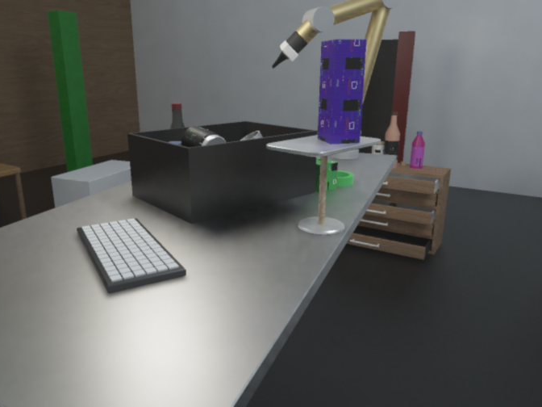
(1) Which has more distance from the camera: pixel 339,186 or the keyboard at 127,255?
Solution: pixel 339,186
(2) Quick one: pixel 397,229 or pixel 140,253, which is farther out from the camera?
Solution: pixel 397,229
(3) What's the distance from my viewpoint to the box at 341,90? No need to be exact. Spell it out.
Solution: eighty-eight centimetres
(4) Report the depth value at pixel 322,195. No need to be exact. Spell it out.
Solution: ninety-six centimetres
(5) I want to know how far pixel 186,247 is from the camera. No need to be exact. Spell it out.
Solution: eighty-seven centimetres
